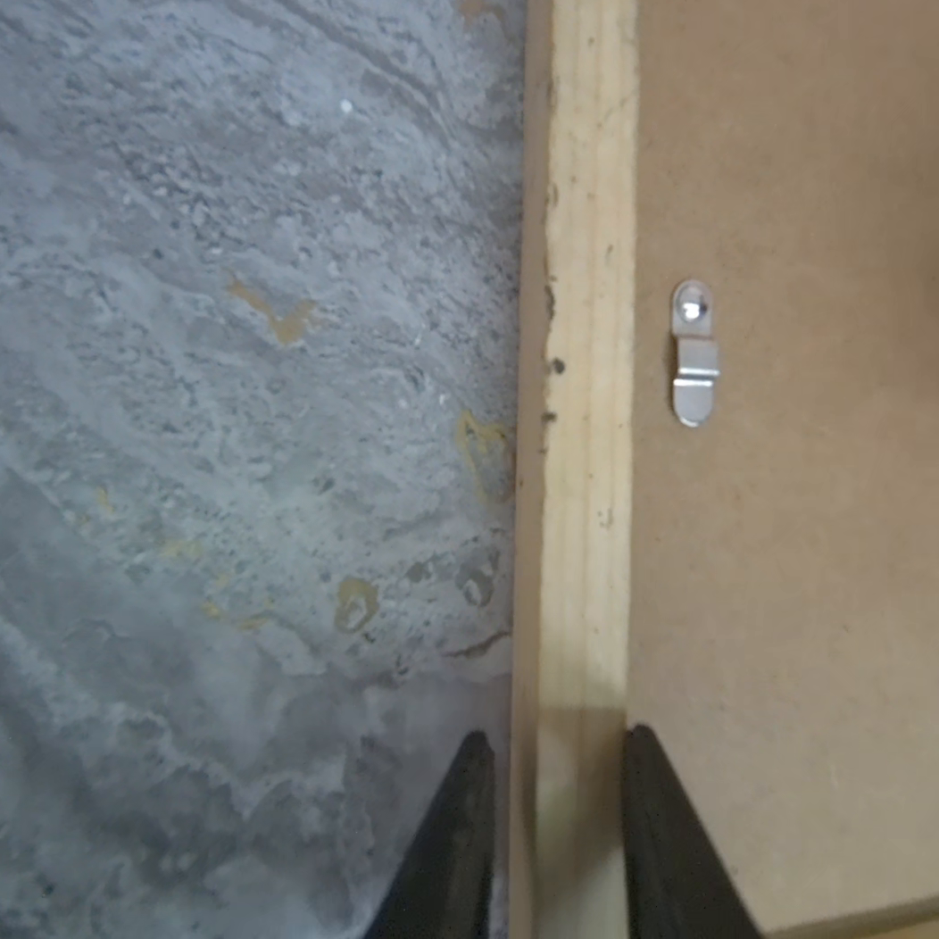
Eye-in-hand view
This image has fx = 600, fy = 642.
To grasp the metal clip at (694, 323), the jaws have to slide right.
The estimated depth of the wooden strip at (582, 37) from the camera is 3.5 inches.
Projected onto the approach axis, the distance from the fingertips to the metal clip at (694, 323) comes to 1.7 inches.
Aligning the claw with the wooden strip at (582, 37) in the gripper's own frame takes 0.2 inches to the right and 3.7 inches up.
In the gripper's frame, the metal clip at (694, 323) sits relative to its pointing line, up or down, at 2.1 inches up.
